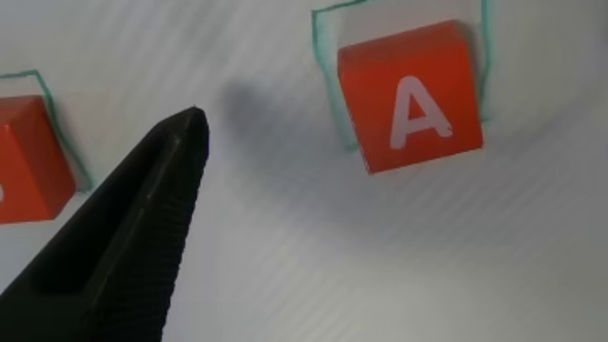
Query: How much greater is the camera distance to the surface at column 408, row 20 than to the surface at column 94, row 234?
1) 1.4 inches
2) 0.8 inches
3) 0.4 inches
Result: 1
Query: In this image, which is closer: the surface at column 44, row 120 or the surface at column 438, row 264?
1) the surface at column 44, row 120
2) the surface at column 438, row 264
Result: 1
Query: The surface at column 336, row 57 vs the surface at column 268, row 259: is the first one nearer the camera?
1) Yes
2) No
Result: 1
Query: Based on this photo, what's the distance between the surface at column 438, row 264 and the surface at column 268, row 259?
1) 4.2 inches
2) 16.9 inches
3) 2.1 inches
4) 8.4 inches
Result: 3
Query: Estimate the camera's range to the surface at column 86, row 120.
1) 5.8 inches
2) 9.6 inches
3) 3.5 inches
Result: 1
